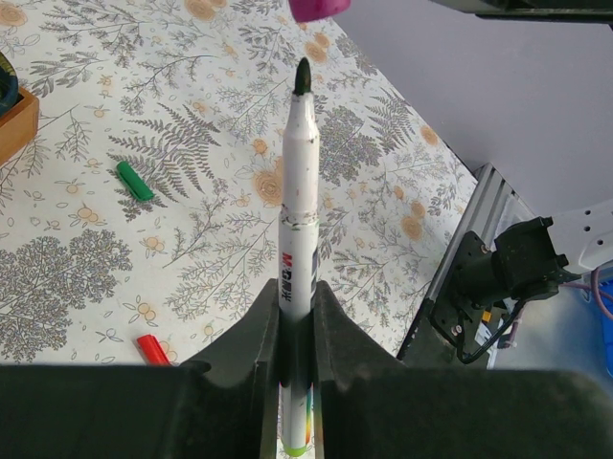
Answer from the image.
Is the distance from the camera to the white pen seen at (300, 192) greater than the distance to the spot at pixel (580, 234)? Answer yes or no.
No
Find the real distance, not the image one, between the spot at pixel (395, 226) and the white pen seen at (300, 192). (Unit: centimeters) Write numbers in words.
Forty-nine centimetres
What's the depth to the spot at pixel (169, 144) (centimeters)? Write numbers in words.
Forty-two centimetres
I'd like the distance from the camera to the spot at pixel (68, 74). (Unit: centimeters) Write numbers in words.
Thirty-nine centimetres
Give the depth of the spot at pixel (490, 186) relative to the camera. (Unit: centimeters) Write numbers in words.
Seventy-five centimetres
